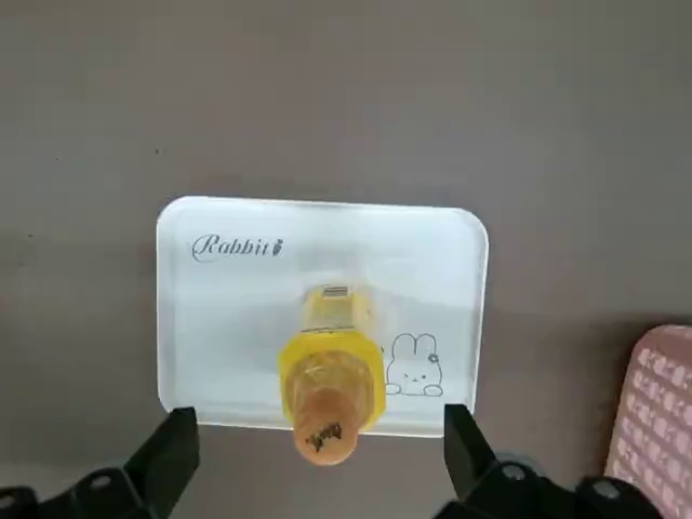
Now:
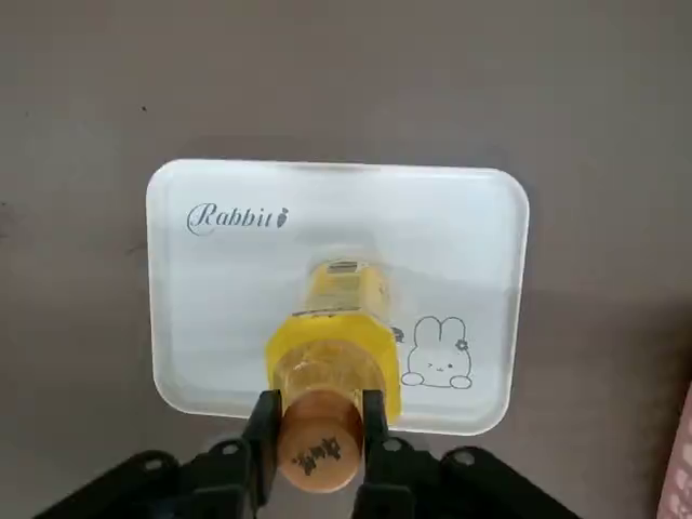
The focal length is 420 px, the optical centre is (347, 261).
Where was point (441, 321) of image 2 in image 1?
[416, 338]
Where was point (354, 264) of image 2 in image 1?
[345, 288]
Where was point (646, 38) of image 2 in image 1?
[578, 105]
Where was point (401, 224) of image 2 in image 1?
[381, 254]
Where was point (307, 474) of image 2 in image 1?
[317, 450]
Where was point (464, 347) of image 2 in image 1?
[435, 360]
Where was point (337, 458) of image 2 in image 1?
[339, 439]
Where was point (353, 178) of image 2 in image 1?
[340, 214]
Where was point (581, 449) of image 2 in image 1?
[535, 447]
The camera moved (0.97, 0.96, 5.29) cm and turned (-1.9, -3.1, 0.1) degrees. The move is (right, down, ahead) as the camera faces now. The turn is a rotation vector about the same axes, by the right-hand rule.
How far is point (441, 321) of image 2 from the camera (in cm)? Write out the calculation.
Match in image 1: (416, 338)
Lens distortion: small
Without the rotation = (416, 338) rotated by (1.9, 3.1, -0.1) degrees = (439, 324)
Parallax in y = 324 − 321 = 3 px, too small to triangulate
Depth ≈ 34.7 cm
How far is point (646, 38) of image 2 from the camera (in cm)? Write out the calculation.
Match in image 1: (578, 105)
Lens distortion: small
Without the rotation = (578, 105) rotated by (1.9, 3.1, -0.1) degrees = (612, 83)
Parallax in y = 83 − 38 = 45 px
Pixels from centre = 83 − 261 = -178 px
Depth = (focal length × move down − pixels from centre × move ahead) / parallax = (420 × 0.96 − (-178) × 5.29) / 45 = (403.2 − (-941.62)) / 45 = 1344.82 / 45 = 29.9 cm
